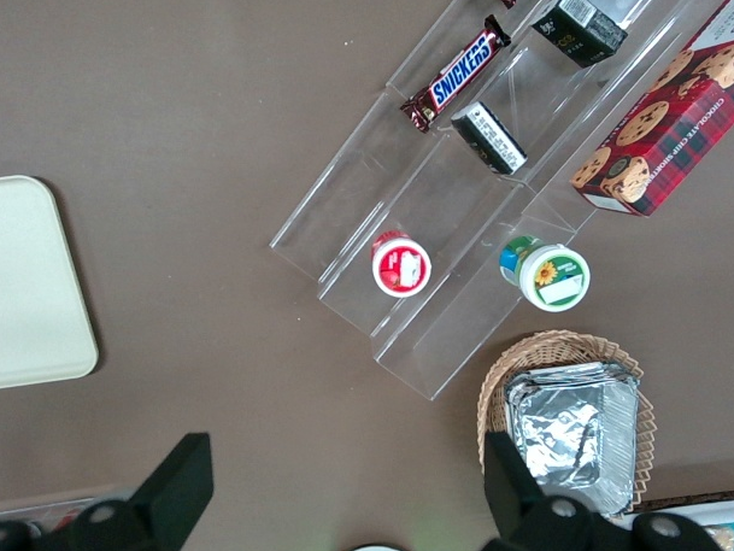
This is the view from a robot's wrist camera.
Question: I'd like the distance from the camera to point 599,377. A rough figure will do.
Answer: That's 58 cm.

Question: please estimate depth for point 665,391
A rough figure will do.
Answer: 65 cm or so.

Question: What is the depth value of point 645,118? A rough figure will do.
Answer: I'd estimate 39 cm.

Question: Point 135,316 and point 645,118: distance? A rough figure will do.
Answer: approx 58 cm

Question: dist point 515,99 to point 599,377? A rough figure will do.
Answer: Estimated: 35 cm.

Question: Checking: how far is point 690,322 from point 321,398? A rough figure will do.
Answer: I'd say 50 cm.

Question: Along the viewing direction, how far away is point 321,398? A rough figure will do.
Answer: Point 321,398 sits about 63 cm away.

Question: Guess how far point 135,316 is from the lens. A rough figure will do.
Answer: Its depth is about 60 cm.

